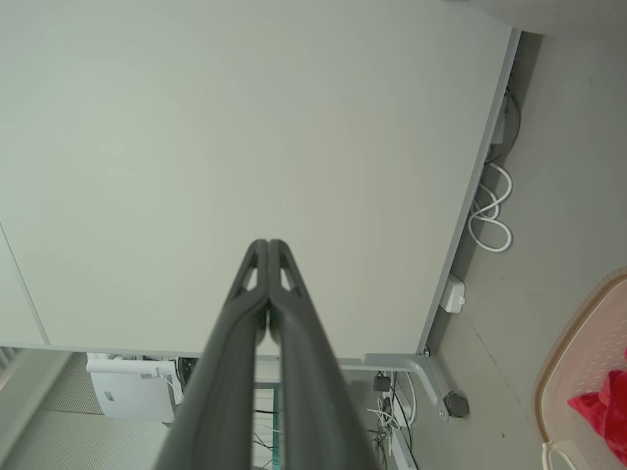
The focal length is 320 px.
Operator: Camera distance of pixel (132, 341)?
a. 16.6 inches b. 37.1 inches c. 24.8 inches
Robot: b.
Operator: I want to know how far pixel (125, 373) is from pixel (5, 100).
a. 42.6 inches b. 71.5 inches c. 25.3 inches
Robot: a.
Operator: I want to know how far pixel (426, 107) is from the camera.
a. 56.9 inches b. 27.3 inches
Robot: b.
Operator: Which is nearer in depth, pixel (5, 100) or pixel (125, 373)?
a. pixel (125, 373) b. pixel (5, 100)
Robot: b.
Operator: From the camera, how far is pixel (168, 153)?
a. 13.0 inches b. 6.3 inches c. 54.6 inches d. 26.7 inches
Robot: d.
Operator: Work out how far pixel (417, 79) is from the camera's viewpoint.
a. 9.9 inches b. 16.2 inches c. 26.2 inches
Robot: c.
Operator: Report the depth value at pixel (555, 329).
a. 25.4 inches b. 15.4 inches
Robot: a.
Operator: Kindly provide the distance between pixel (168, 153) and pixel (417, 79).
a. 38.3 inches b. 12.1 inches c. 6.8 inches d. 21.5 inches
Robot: d.
